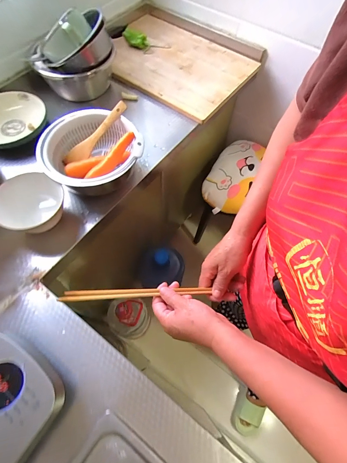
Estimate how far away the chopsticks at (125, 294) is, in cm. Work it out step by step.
Opposite edges: (59, 297), (211, 289)
Actual size ≈ 24.1 cm
Size in pixels = √((211 − 59)² + (297 − 289)²) = 152 px
Focal length ≈ 250 px
Depth = focal length × actual size / size in pixels = 250 × 24.1 / 152 = 39.6 cm
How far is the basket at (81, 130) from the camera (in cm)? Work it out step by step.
Opposite edges: (35, 152), (143, 152)
Actual size ≈ 25.4 cm
Size in pixels = 143 − 35 = 108 px
Depth = focal length × actual size / size in pixels = 250 × 25.4 / 108 = 58.8 cm
